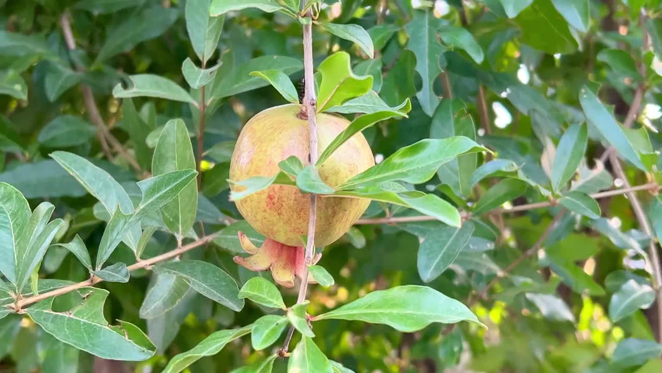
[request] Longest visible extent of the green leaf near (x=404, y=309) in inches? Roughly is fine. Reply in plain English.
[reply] It's about 3 inches long.
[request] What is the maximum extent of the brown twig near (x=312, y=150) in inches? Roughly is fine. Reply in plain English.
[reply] About 7 inches.
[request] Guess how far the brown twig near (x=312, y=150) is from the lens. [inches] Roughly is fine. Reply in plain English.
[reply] The brown twig near (x=312, y=150) sits about 18 inches away.
